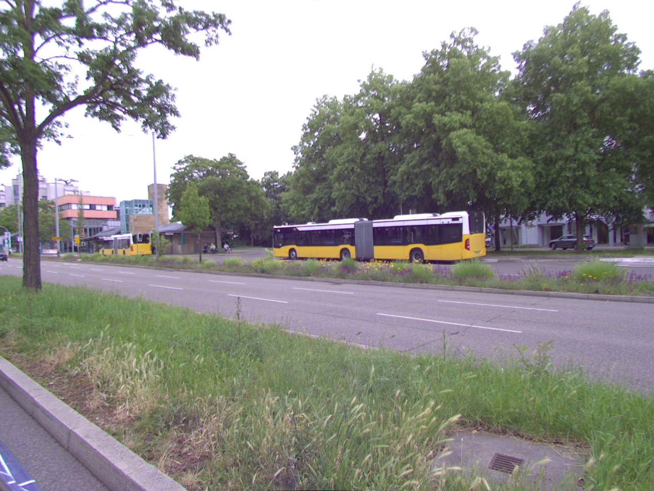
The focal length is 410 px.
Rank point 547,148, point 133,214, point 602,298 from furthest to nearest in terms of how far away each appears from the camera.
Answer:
point 133,214, point 547,148, point 602,298

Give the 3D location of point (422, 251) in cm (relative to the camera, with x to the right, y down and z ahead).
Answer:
(591, 37, 2530)

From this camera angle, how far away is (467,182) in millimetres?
25918

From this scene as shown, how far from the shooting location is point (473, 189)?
2583 cm

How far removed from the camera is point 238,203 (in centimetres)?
4956

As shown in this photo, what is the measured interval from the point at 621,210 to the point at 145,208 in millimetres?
65000

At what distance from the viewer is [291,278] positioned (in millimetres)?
20003

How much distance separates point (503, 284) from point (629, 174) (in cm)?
1946

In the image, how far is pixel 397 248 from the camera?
87.4 feet

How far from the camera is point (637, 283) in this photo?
40.3 ft

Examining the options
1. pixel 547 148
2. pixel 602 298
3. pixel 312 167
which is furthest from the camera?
pixel 312 167

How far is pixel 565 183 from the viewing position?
2561 cm

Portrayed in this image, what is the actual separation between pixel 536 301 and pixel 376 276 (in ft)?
24.0

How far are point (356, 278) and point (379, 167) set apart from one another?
711 inches

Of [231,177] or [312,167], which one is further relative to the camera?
[231,177]

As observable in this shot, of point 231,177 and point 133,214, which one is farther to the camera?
point 133,214

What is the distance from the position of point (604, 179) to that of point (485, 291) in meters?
17.3

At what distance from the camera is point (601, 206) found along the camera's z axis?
2565 centimetres

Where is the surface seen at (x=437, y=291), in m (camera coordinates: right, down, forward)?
(3.82, 1.55, 14.19)

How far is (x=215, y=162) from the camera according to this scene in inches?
1987

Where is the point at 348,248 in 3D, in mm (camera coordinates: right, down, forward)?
(1498, 211, 29600)

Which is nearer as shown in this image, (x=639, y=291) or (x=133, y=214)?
(x=639, y=291)

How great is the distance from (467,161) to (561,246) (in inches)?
950
